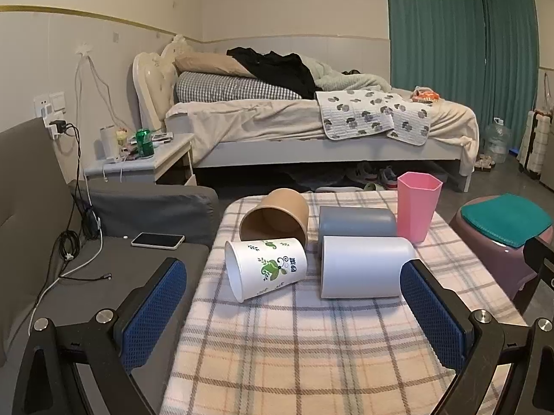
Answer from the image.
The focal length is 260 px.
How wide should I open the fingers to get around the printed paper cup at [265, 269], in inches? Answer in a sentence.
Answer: A gripper closing on the printed paper cup at [265, 269] needs an opening of about 2 in.
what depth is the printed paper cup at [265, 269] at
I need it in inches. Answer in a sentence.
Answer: The depth of the printed paper cup at [265, 269] is 10 in.
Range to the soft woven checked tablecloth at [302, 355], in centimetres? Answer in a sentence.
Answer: The estimated depth of the soft woven checked tablecloth at [302, 355] from the camera is 21 cm.
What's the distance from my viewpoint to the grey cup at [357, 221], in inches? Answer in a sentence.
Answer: The estimated depth of the grey cup at [357, 221] from the camera is 12 in.
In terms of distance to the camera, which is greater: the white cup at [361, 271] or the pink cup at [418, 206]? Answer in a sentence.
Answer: Comparing how far the white cup at [361, 271] and the pink cup at [418, 206] are from the camera, the farther is the pink cup.
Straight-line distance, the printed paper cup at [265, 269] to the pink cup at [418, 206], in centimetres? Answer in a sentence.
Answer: As the crow flies, the printed paper cup at [265, 269] to the pink cup at [418, 206] is 22 cm.
